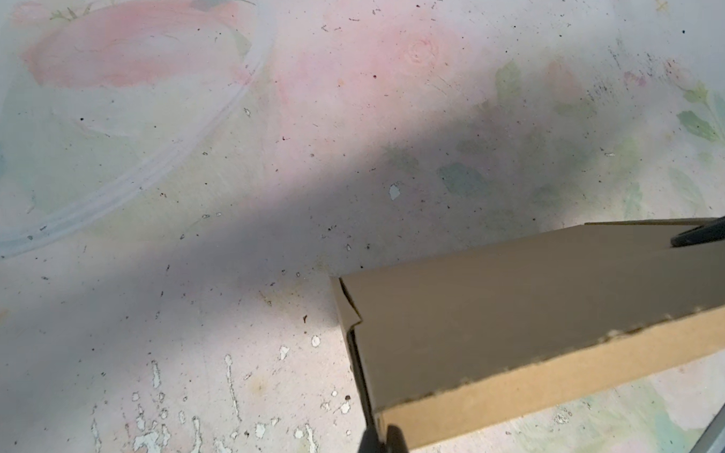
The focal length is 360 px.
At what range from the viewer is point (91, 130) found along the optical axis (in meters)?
0.287

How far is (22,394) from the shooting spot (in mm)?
236

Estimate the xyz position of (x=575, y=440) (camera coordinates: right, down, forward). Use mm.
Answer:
(169, 158, 274)

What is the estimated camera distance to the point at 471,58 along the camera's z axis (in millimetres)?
362

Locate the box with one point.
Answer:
[547,329]

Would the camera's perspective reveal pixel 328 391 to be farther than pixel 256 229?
No

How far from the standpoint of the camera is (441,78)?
1.146 feet

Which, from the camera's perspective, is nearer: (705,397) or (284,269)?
(284,269)

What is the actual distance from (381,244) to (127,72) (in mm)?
244

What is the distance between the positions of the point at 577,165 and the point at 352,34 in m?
0.250

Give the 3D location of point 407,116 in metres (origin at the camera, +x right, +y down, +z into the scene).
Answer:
(0.042, -0.093, 0.332)

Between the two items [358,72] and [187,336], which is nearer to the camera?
[187,336]

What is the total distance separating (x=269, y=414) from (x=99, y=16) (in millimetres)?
330

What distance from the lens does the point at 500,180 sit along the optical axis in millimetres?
328

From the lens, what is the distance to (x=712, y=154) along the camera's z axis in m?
0.378

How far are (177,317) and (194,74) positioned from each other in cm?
18.7

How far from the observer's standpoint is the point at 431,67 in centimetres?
35.1

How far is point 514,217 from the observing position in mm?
320
